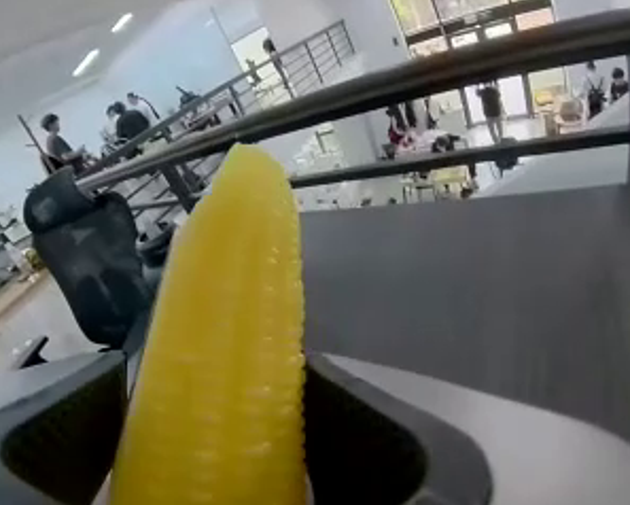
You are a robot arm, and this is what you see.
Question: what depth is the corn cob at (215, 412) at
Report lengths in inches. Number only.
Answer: 2.7

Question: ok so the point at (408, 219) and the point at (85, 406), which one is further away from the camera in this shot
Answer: point at (408, 219)

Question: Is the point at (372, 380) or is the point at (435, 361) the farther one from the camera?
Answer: point at (435, 361)

